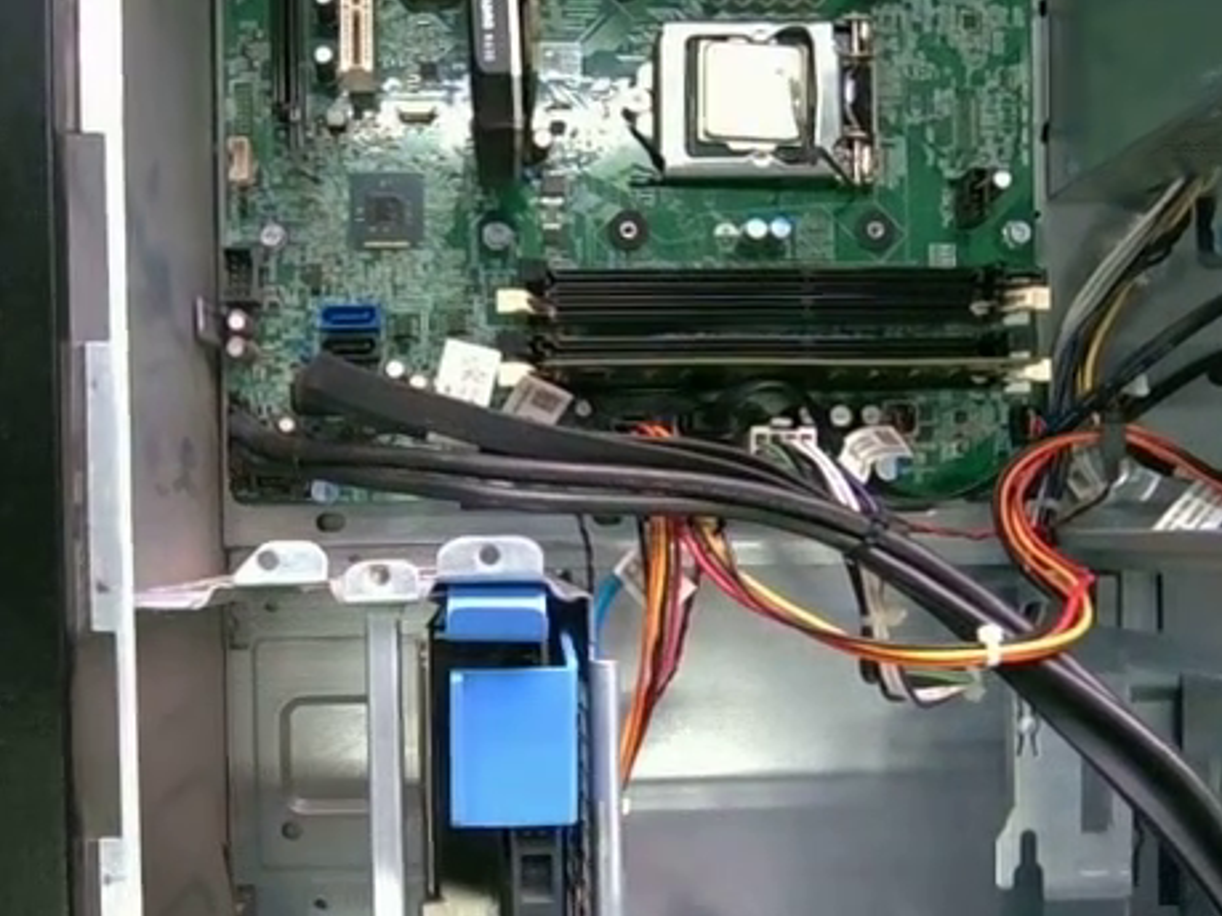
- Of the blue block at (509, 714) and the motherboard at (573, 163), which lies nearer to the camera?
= blue block
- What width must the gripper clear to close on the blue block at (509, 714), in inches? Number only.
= 0.8
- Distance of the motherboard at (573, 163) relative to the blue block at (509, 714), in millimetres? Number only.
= 200
